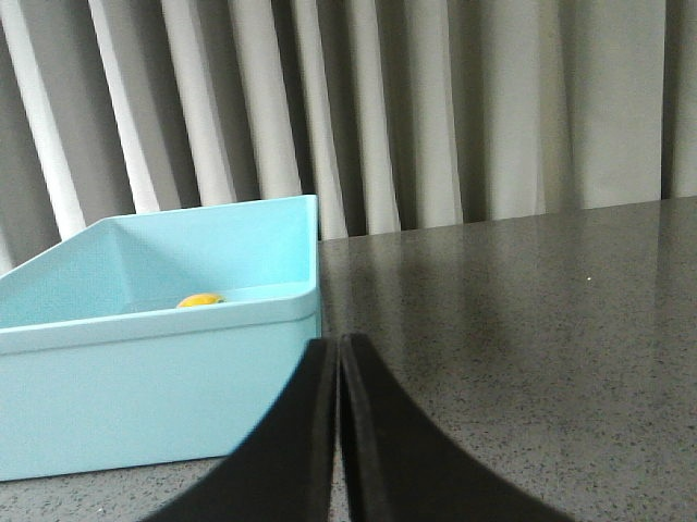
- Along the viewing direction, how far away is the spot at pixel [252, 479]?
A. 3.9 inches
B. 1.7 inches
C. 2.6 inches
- C
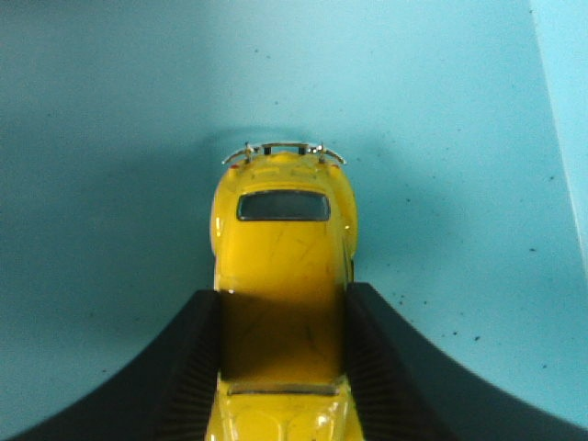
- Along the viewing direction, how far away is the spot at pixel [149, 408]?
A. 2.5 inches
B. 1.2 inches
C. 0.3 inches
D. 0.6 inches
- A
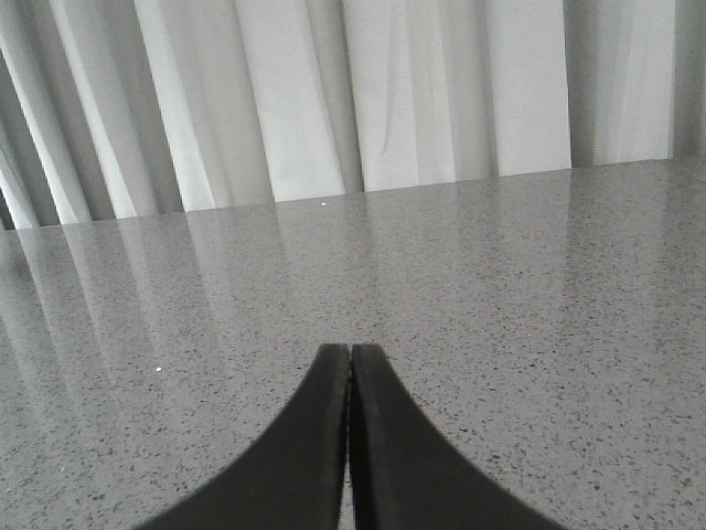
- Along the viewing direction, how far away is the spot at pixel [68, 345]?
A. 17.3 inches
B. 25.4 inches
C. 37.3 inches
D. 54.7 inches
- A
